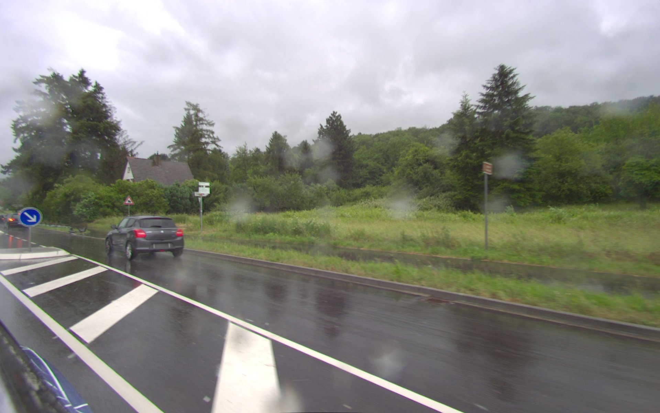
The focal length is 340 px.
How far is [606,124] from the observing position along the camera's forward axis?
4832 centimetres

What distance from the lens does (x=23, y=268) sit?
31.8 feet

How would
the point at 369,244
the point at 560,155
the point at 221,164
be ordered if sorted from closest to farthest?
1. the point at 369,244
2. the point at 560,155
3. the point at 221,164

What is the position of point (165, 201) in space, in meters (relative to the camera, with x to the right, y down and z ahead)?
(-18.97, -0.46, 40.72)

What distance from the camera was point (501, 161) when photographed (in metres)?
38.5

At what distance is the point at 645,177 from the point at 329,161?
169ft

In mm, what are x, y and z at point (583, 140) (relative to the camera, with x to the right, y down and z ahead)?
(33319, -8165, 44269)

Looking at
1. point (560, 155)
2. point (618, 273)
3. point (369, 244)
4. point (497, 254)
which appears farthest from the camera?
point (560, 155)

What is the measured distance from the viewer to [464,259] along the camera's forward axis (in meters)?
10.3

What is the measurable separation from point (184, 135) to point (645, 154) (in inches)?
2971

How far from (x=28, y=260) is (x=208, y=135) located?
191 ft

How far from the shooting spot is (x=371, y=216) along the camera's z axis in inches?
1439

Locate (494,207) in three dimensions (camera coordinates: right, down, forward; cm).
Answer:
(2333, 30, 4705)

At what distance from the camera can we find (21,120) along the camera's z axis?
5365cm

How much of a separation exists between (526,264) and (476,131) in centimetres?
3571

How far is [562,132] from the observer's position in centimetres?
4310

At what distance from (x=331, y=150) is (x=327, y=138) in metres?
2.68

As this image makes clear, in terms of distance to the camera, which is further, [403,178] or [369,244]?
[403,178]

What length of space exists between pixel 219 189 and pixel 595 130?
5353 centimetres

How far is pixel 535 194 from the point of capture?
38.3 meters

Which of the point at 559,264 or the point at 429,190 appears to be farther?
the point at 429,190

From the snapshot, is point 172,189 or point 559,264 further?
point 172,189

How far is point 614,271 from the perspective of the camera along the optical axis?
8002 millimetres
